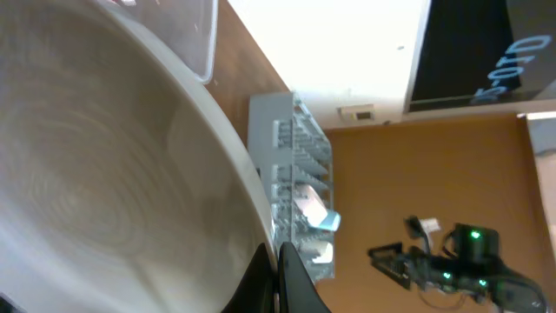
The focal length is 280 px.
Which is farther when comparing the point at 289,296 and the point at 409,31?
the point at 409,31

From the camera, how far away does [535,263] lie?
3.018 feet

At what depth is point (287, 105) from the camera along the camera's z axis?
0.59 m

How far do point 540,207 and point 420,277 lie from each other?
763 millimetres

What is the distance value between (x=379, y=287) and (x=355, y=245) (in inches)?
6.72

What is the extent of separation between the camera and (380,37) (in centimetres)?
66.8

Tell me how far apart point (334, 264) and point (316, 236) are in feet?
1.27

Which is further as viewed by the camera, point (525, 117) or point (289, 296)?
point (525, 117)

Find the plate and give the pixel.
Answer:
(103, 174)

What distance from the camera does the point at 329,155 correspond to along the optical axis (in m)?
0.96

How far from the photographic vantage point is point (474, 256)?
0.52 meters

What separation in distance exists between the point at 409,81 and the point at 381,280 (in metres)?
0.73

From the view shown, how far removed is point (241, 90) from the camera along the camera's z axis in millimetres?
584

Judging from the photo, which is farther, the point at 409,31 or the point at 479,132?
the point at 479,132

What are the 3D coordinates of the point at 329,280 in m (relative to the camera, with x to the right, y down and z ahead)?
(0.206, 0.498, 1.135)

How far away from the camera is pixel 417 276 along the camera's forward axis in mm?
509

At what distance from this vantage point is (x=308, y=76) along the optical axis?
84.2cm

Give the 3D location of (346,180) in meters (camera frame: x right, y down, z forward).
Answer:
(0.282, 0.097, 1.181)
